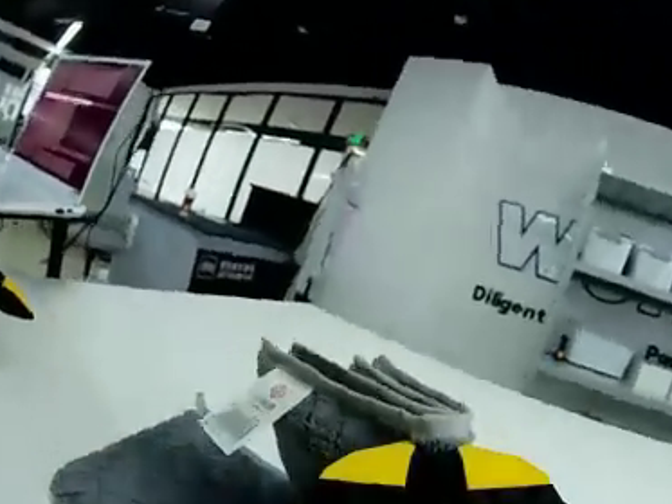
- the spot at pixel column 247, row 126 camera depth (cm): 455
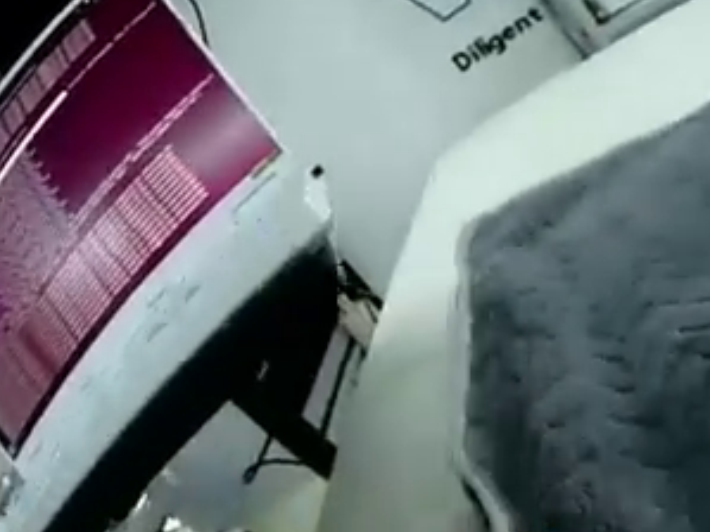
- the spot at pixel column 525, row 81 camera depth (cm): 240
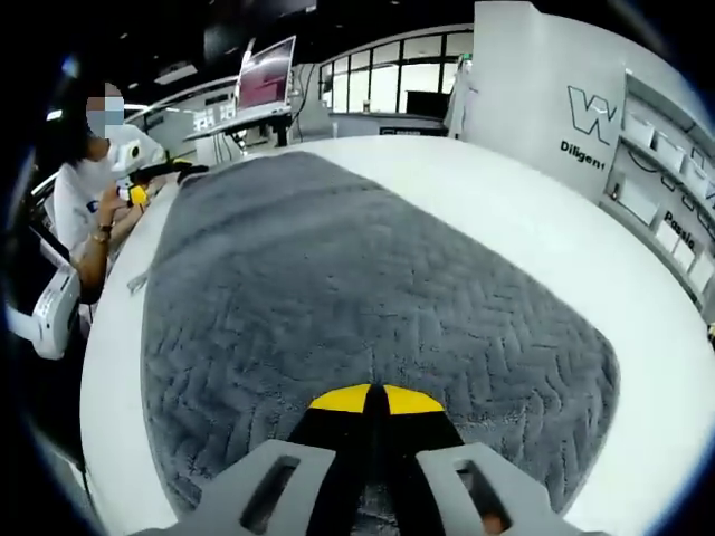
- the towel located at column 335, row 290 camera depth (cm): 16
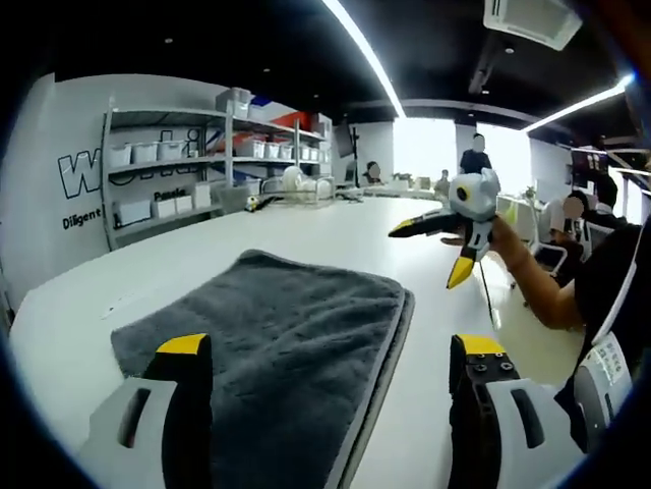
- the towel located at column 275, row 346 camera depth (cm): 20
